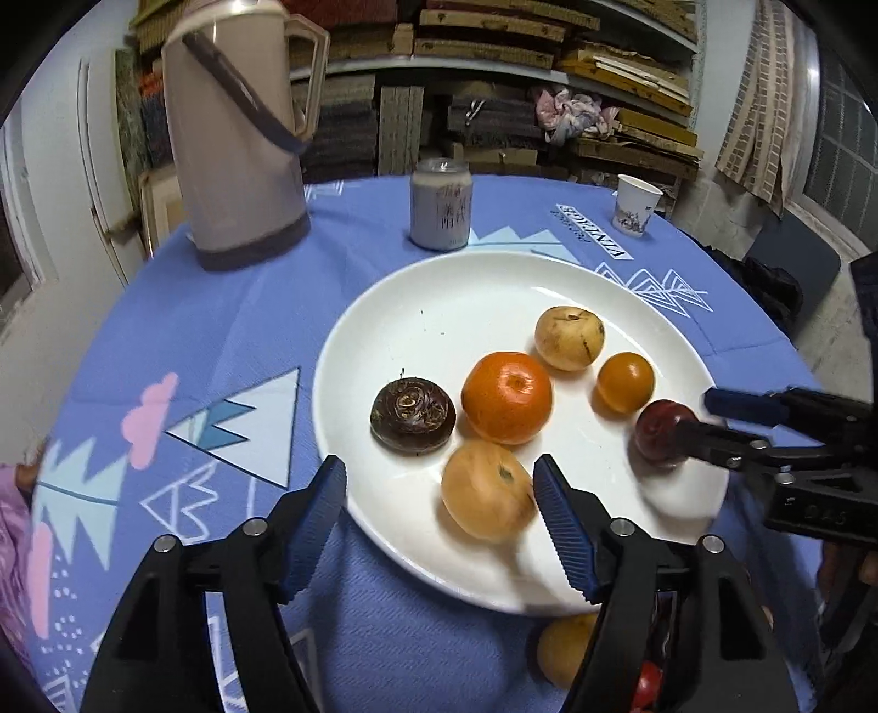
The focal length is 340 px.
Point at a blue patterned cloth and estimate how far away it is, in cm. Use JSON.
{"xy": [230, 340], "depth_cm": 24.1}
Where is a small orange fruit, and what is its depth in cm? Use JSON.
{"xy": [625, 380], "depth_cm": 17.5}
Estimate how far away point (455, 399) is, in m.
0.20
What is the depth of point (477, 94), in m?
0.96
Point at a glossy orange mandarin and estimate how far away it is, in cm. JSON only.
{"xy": [506, 396], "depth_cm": 15.6}
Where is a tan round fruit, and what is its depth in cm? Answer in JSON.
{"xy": [488, 491], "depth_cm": 12.1}
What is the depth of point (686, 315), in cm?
29.2
